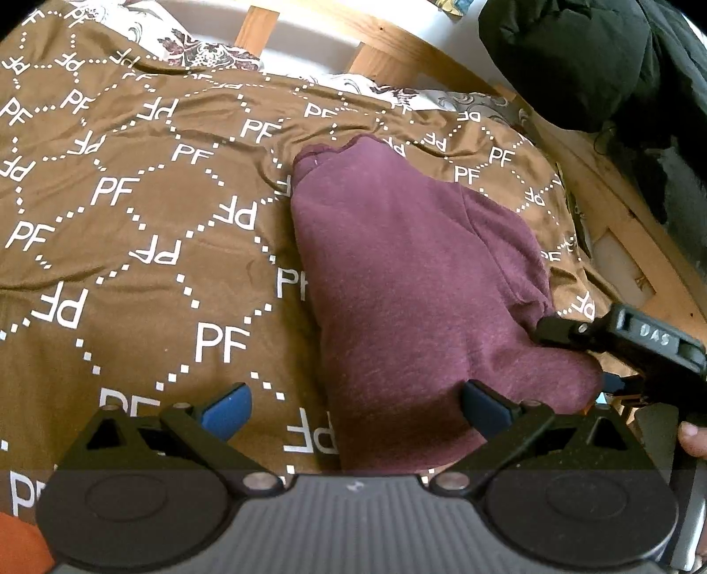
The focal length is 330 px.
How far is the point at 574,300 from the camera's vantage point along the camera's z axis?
0.951ft

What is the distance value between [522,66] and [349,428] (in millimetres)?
444

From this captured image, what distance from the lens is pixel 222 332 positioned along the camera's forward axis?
0.180 meters

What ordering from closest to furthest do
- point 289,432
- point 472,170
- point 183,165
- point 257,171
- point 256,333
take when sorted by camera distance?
point 289,432 < point 256,333 < point 183,165 < point 257,171 < point 472,170

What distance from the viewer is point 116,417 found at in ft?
0.238

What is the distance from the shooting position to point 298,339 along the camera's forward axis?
202mm

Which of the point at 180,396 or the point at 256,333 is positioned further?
the point at 256,333

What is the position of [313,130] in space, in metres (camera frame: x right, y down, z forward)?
(-0.042, -0.169, 0.280)

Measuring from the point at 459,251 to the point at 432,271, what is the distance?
40mm

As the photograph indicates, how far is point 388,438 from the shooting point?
0.141 meters

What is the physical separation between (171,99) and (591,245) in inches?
24.36

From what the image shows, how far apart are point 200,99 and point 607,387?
1.471 ft

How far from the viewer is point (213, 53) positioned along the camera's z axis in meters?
0.308

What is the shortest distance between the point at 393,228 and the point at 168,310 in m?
0.146

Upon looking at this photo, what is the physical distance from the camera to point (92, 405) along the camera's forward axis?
0.382 ft

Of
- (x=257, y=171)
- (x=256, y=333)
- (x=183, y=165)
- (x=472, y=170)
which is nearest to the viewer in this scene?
(x=256, y=333)

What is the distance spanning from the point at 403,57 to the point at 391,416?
1.828 ft

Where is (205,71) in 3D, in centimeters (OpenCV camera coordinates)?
(-17.7, -27.4, 27.8)

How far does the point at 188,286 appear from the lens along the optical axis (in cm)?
18.1

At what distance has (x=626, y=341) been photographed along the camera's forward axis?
14.6 centimetres

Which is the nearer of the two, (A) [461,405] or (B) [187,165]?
(A) [461,405]

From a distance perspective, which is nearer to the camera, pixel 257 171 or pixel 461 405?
pixel 461 405

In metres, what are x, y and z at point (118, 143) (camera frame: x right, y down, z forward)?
(-0.199, -0.136, 0.194)
